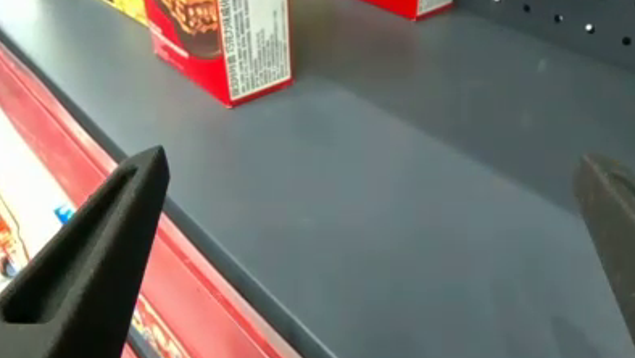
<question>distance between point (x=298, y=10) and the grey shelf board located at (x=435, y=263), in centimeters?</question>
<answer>27.0</answer>
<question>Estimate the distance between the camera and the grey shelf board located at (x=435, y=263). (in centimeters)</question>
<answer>21.8</answer>
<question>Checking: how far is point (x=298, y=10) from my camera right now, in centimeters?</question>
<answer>41.8</answer>
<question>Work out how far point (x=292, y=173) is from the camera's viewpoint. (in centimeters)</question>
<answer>26.3</answer>
